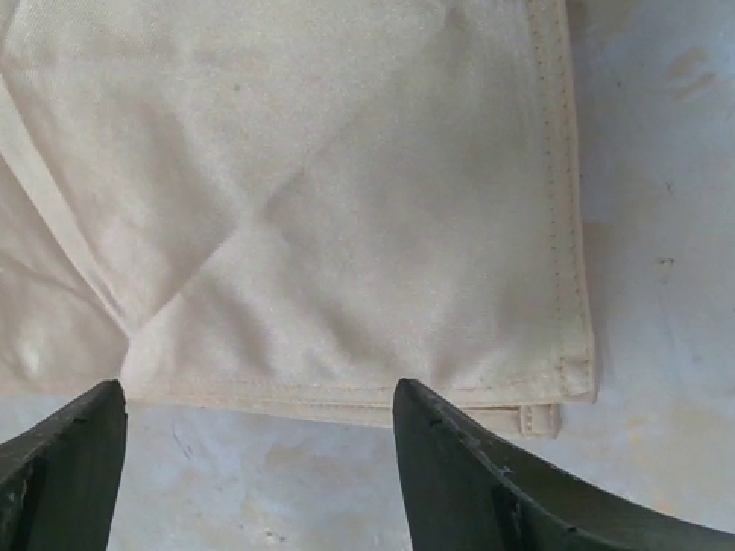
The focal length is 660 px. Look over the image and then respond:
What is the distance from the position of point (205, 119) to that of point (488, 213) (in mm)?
81

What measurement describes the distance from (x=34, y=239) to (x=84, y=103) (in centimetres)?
6.2

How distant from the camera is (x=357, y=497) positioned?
0.215 m

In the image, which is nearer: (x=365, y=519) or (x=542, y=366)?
(x=542, y=366)

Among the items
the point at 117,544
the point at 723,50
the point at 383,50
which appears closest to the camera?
the point at 723,50

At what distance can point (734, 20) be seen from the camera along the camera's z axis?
0.430ft

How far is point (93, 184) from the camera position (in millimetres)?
205

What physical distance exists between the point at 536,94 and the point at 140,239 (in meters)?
0.127

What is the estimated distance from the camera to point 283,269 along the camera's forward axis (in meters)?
0.190

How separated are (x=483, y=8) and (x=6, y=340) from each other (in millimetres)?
225

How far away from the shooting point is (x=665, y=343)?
15.9 cm

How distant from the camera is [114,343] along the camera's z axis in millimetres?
231

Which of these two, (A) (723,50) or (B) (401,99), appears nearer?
(A) (723,50)

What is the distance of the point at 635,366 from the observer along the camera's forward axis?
0.535 feet

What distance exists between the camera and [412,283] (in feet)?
0.579

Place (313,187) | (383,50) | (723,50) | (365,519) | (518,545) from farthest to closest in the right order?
(365,519) > (313,187) > (383,50) > (723,50) > (518,545)

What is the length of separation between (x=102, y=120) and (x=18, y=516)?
145 millimetres

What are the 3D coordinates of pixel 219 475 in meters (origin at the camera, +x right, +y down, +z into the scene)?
(-0.055, 0.075, 0.238)

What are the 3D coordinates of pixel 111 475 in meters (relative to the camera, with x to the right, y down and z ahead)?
(-0.051, 0.040, 0.124)

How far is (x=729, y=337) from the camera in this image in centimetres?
15.3

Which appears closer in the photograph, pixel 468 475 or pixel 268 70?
pixel 468 475

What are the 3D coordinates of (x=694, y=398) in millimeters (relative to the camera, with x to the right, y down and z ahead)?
(75, 29, 161)

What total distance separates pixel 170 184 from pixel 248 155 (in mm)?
30
